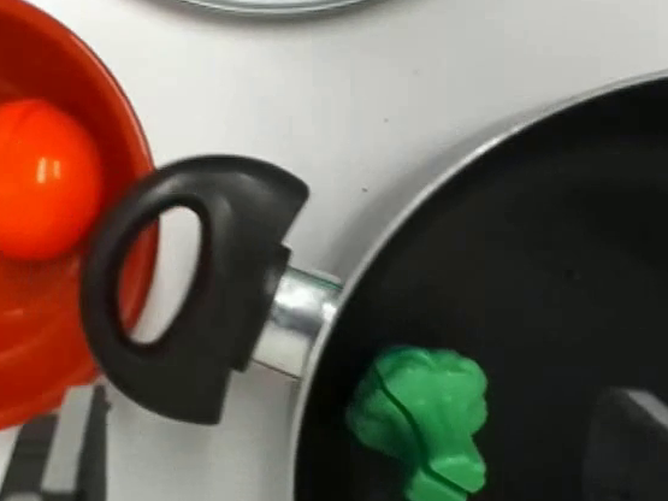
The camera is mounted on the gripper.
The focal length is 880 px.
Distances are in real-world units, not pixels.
Going straight from point [619, 280] to point [365, 384] covers 0.106m.
Going straight from point [200, 33] to point [660, 339] covers 0.214m.
Going straight from point [210, 54] to point [0, 128] covers 0.089m.
The range from the camera to point [619, 280] is 0.363m.
The camera is separated from point [660, 339] by 0.365m.
The distance between the camera and point [200, 33] comes out to 0.355m.
